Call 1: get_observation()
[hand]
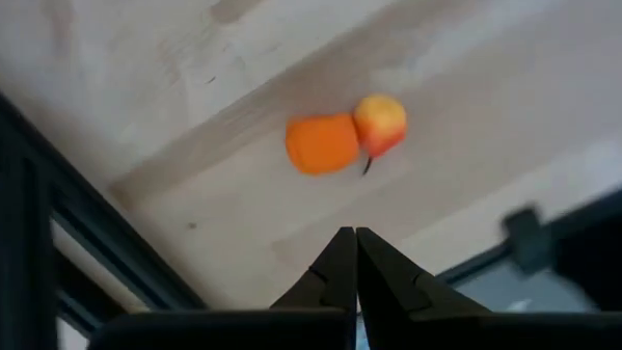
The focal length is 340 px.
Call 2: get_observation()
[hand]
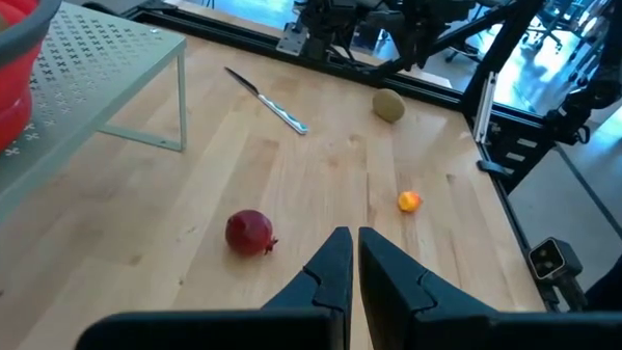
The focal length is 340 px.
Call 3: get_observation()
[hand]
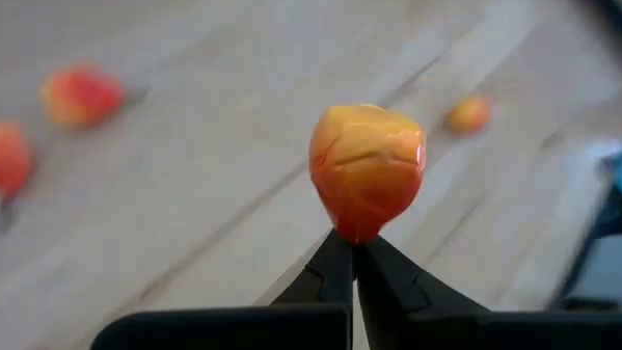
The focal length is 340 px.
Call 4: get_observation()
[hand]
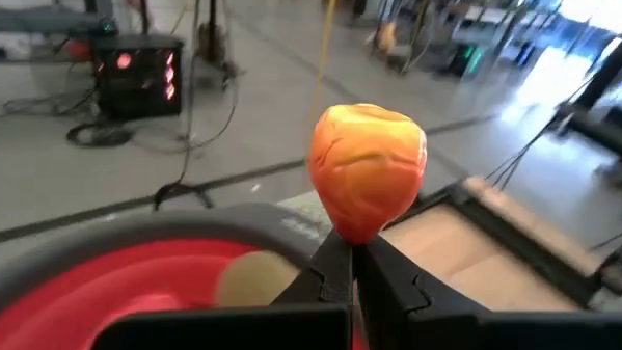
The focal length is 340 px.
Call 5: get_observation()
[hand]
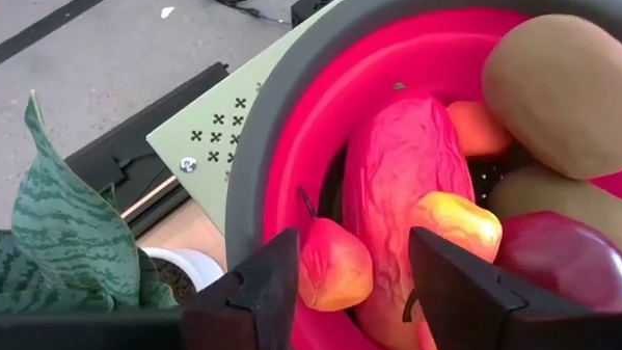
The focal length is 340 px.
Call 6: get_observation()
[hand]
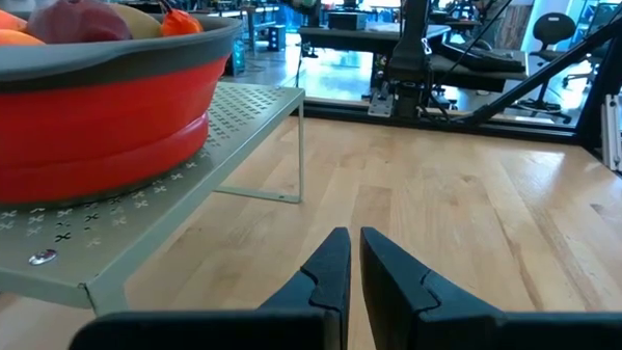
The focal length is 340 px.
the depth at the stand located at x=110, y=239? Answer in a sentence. That's 0.152m.
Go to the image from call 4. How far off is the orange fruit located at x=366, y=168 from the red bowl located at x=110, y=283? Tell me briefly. 0.176m
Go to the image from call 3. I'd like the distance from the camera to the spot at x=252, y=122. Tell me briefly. About 0.234m.
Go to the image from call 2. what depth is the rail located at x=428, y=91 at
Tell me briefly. Roughly 0.765m.
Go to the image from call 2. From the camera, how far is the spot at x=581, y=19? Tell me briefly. Approximately 4.200m.
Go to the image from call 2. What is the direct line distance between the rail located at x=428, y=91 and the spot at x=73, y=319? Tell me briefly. Estimated: 0.743m.
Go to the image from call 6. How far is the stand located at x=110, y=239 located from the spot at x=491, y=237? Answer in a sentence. The distance is about 0.402m.
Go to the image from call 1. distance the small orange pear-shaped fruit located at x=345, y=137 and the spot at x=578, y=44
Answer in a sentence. It's about 0.155m.
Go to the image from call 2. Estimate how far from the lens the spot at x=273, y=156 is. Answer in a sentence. The spot at x=273, y=156 sits about 0.496m away.
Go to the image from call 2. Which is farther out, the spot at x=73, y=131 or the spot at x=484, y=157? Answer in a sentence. That's the spot at x=484, y=157.
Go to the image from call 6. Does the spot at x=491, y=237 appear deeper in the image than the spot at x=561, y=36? no
